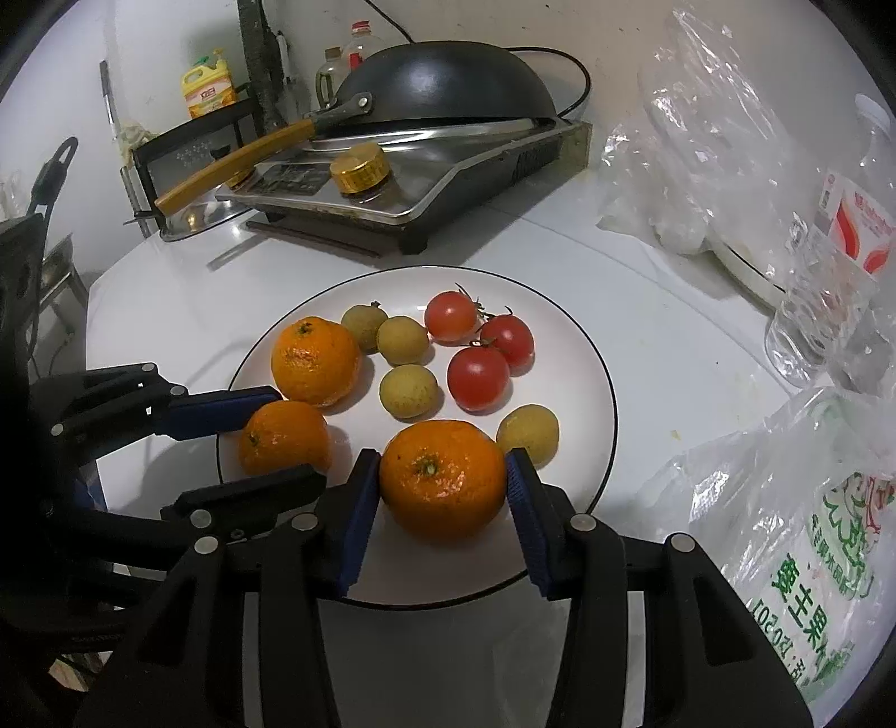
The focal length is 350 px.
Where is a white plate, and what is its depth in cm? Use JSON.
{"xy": [406, 572], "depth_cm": 10.7}
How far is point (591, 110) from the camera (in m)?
0.392
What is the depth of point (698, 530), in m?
0.102
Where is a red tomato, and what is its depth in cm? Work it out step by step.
Pixel: (477, 370)
Endpoints: (478, 346), (478, 410)
Size in the image = 410 - 346 = 64 px
True size ≈ 2.8 cm
Distance from the camera = focal length * true size / size in the image = 350 * 2.8 / 64 = 15.3 cm
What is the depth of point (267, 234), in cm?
34.6
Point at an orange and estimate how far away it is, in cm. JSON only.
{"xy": [443, 476], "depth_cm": 9.8}
